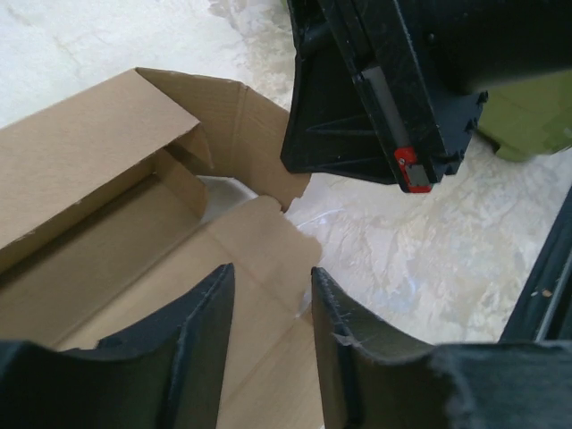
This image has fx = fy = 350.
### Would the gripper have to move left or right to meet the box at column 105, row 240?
Left.

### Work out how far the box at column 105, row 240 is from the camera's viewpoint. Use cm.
Roughly 21.7 cm.

